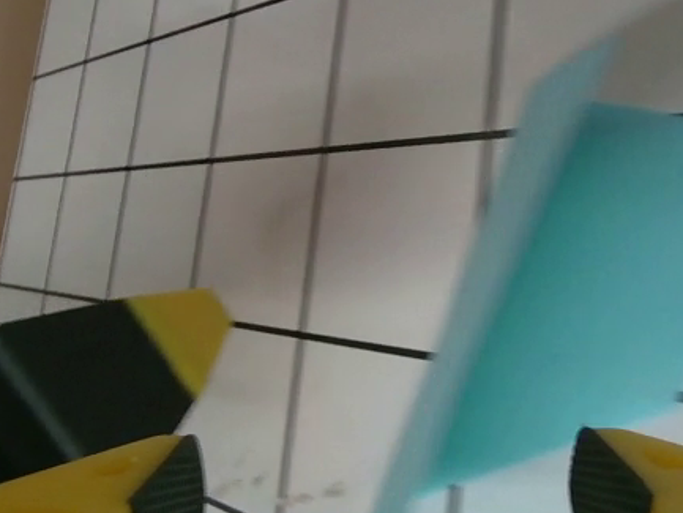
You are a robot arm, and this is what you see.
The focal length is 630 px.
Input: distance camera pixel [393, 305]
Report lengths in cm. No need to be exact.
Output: 29 cm.
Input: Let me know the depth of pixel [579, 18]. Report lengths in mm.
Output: 252 mm.
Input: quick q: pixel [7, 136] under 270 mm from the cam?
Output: No.
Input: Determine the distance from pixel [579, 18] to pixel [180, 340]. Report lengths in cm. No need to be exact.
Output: 20 cm.
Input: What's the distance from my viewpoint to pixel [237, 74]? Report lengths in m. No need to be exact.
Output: 0.40 m.
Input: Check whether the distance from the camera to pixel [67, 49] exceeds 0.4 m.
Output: Yes.
